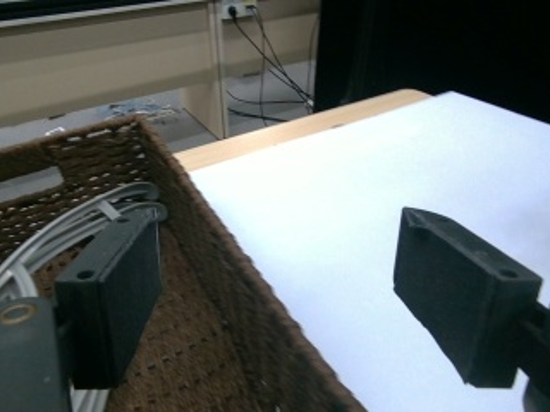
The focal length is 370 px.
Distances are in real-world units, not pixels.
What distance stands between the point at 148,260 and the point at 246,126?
76.45 inches

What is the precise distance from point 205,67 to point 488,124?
1.332 meters

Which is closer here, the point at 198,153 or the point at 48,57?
the point at 198,153

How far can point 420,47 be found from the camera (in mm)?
1293

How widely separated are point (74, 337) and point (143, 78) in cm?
166.5

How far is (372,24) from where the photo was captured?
1369 millimetres

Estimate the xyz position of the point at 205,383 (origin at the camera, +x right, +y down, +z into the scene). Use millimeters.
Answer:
(-51, 129, 265)

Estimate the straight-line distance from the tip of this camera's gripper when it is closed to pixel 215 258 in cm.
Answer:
14.8

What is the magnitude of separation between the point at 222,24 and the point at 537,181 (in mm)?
1423

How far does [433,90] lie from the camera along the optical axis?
130.6 centimetres

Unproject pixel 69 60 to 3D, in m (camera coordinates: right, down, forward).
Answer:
(-0.780, -0.553, 1.351)

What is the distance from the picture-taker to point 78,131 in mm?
332

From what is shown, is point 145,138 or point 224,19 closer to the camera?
point 145,138

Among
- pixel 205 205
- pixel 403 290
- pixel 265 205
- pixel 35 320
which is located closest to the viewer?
pixel 35 320

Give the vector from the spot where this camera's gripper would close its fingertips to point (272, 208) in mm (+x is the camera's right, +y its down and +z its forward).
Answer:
(-6, -3, 323)

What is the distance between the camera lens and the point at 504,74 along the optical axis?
1.091m

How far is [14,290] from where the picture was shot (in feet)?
0.864

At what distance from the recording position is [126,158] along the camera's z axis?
0.370 m

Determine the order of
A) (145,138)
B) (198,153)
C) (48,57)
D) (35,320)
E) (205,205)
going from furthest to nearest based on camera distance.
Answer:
(48,57) > (198,153) > (145,138) > (205,205) > (35,320)

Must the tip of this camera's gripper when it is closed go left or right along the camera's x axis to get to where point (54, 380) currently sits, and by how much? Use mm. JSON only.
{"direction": "left", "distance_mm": 32}

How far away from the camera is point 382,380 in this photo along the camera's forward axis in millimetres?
276

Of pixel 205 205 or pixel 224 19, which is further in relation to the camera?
pixel 224 19

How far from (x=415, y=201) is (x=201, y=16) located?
1405 millimetres

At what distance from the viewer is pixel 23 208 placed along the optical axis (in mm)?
337

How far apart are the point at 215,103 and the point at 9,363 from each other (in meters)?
1.837

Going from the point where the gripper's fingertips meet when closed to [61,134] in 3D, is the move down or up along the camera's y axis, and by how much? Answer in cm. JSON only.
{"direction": "up", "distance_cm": 7.2}

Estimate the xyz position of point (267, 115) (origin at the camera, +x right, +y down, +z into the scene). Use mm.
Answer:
(-46, -501, 2070)
